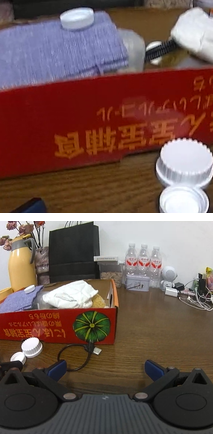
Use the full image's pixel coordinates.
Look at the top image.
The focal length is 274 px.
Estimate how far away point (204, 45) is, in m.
0.20
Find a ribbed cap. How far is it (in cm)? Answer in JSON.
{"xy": [184, 168], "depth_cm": 17.4}
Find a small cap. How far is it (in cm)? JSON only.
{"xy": [183, 208], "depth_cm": 15.7}
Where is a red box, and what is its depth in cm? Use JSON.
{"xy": [97, 121], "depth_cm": 17.1}
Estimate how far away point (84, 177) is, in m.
0.19
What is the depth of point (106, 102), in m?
0.16
